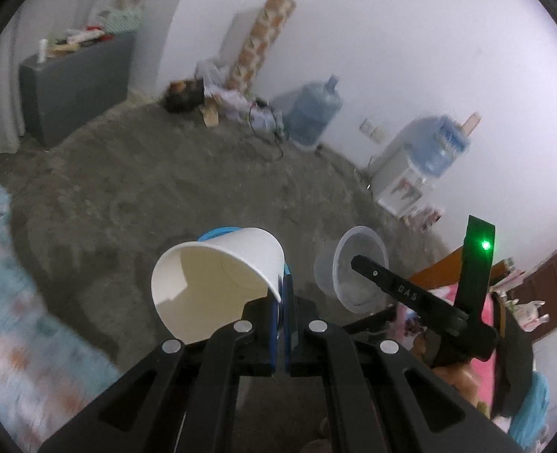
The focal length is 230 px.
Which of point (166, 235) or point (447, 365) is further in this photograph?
point (166, 235)

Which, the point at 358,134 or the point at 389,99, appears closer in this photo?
the point at 389,99

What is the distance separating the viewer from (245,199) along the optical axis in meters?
0.926

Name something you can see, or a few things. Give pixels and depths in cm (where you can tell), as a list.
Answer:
- clear bowl (353,292)
- water jug (317,109)
- water dispenser (417,164)
- rolled mat (259,45): 101.4 cm
- blue bin (220,232)
- white paper cup (217,280)

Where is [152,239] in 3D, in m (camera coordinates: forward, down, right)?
(0.662, 0.043, -0.407)

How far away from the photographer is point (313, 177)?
123.0 cm

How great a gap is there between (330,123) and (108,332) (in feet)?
5.183

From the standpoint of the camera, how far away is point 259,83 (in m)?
1.295

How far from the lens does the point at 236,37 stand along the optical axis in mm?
1125

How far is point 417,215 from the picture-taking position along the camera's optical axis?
4.828 ft

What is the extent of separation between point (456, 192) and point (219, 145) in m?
1.679

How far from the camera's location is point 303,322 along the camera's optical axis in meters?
0.087

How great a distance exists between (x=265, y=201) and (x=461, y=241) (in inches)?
73.89

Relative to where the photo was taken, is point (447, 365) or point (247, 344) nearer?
point (247, 344)

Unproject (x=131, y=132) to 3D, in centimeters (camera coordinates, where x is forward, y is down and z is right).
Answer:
(83.9, -43.8, -68.7)

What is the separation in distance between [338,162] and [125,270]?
1374 millimetres

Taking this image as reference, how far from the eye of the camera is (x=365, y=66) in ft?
3.428

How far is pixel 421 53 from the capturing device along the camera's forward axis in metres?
0.847
